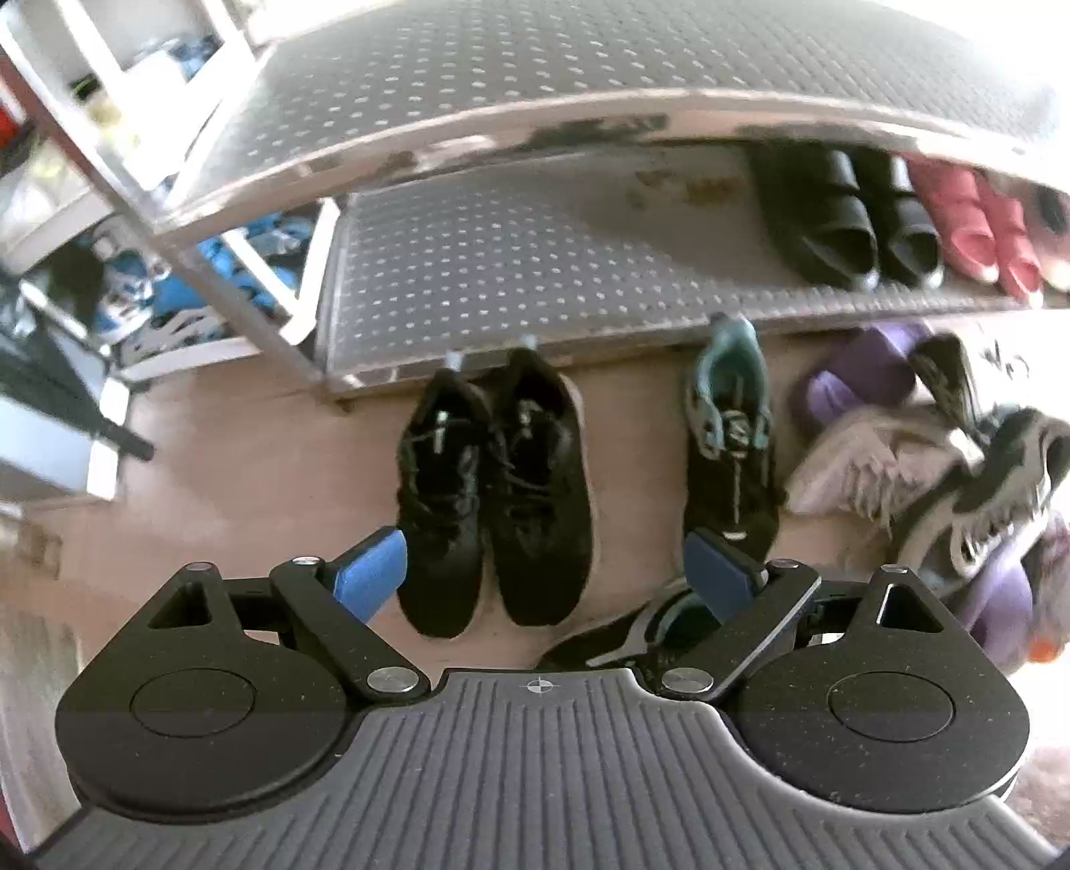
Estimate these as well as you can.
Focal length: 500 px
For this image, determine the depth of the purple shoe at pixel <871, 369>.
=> 42.7 cm
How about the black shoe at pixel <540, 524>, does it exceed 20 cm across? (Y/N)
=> N
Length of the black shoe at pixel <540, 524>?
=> 24.0 cm
